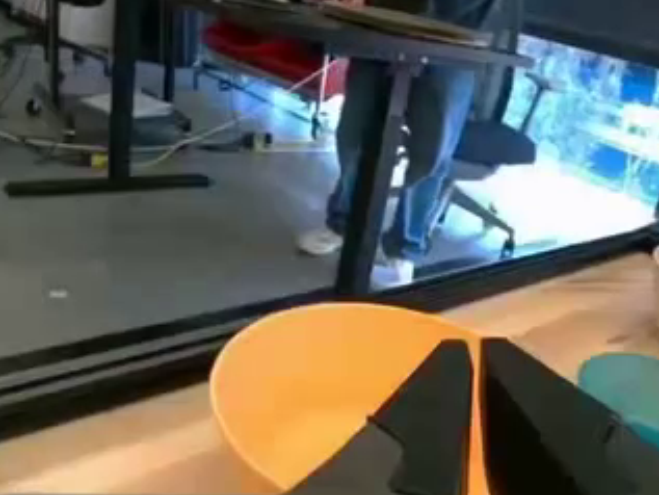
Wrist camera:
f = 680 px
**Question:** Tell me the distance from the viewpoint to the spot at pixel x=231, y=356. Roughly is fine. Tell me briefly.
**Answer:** Close to 1 foot.

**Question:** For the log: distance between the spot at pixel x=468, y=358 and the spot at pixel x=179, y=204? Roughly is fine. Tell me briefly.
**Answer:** 9 feet

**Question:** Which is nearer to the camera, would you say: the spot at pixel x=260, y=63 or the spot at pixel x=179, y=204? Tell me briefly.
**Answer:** That's the spot at pixel x=179, y=204.

